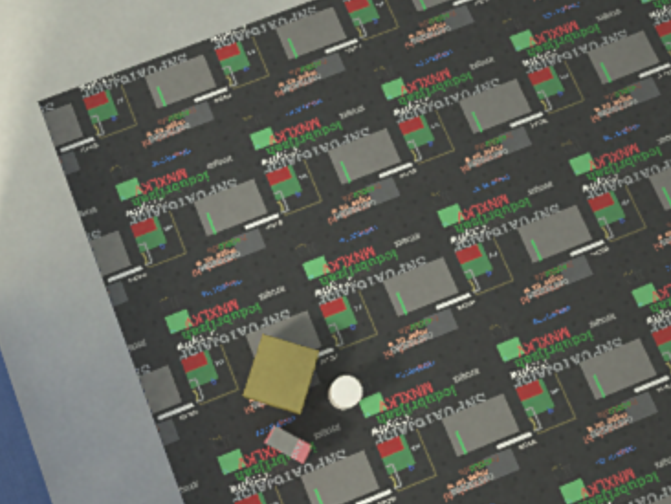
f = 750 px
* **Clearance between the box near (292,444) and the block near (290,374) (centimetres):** 2.0cm
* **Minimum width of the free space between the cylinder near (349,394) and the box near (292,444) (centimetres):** 5.0cm
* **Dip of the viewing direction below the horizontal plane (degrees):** 76 degrees
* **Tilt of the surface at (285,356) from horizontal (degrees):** 0 degrees
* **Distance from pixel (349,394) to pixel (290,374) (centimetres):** 6.5cm
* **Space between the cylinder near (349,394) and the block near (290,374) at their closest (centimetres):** 2.3cm
